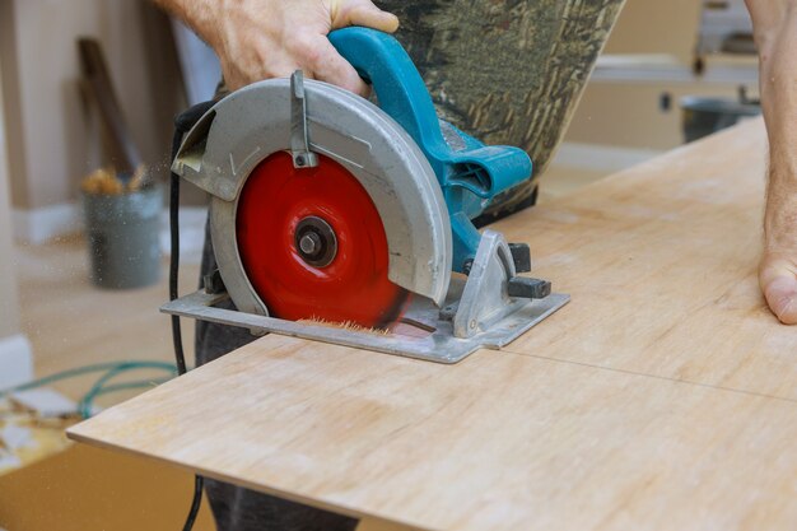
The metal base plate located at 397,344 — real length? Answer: Best guess, 0.271 m.
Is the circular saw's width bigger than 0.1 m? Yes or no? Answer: yes
